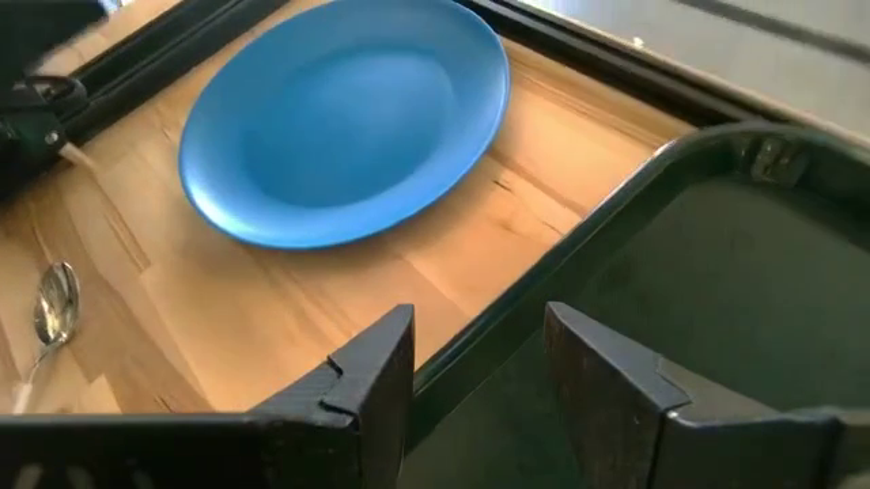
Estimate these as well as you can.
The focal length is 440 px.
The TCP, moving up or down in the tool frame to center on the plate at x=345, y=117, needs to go 2.9 cm up.
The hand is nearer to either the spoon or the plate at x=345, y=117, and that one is the plate.
